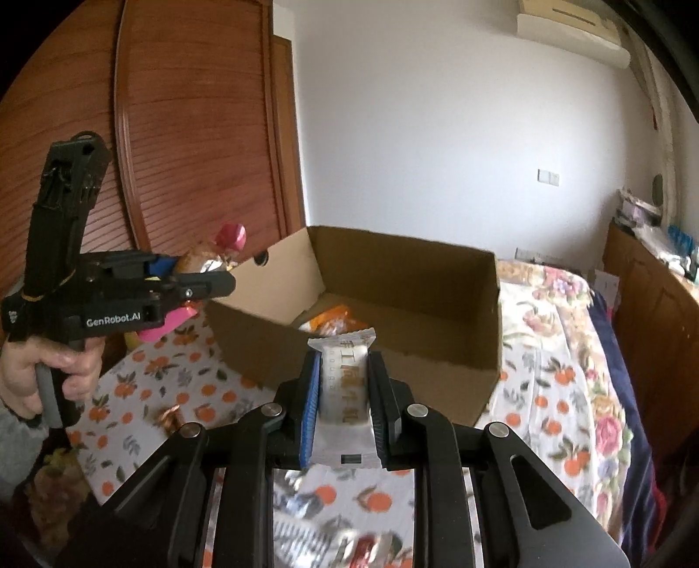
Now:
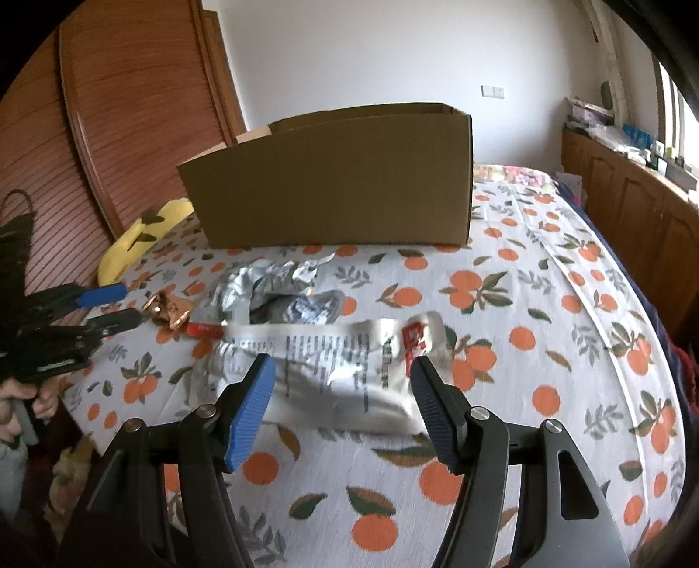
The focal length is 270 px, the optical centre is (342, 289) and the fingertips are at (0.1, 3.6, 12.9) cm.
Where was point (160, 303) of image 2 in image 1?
[172, 420]
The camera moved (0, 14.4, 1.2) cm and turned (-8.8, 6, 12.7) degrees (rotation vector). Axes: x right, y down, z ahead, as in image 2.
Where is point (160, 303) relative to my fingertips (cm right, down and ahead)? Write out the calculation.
Same point in image 1: (172, 420)
Lens distortion: too large to triangulate
Estimated depth ≈ 22.6 cm
Right of the camera ≈ -18.4 cm
Down from the camera ≈ 1.4 cm
Offset = (right, down, depth) − fingertips = (-18.4, 1.4, 22.6) − (0.1, 3.6, 12.9) = (-18.5, -2.2, 9.7) cm
Between the fingers? no
